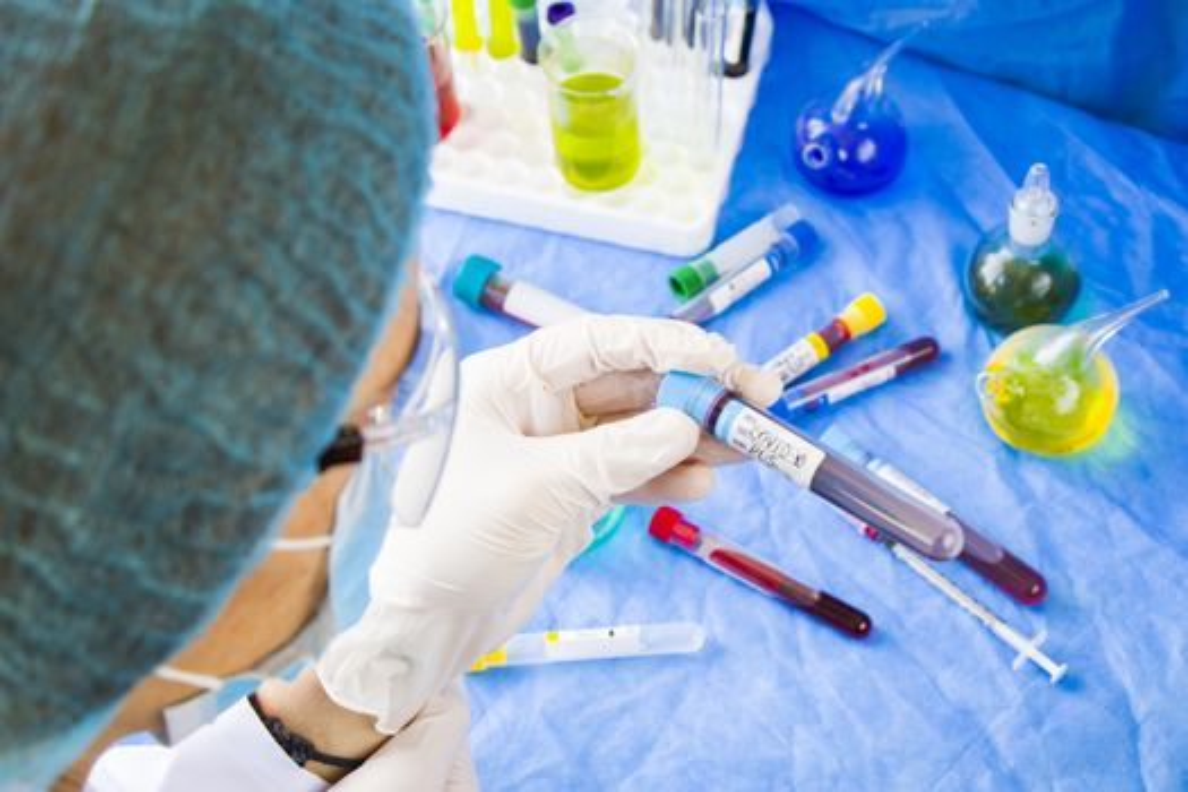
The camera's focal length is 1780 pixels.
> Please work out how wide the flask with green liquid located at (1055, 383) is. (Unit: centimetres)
Maybe 5.7 centimetres.
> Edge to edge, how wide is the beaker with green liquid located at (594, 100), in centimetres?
Around 4.0 centimetres, I'd say.
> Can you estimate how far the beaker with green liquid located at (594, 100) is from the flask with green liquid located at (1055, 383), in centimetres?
That's roughly 24.0 centimetres.
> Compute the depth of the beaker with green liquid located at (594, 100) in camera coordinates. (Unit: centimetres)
81.0 centimetres.
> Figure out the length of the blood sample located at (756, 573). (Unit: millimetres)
About 102 millimetres.
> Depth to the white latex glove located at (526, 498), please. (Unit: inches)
26.4 inches or so.
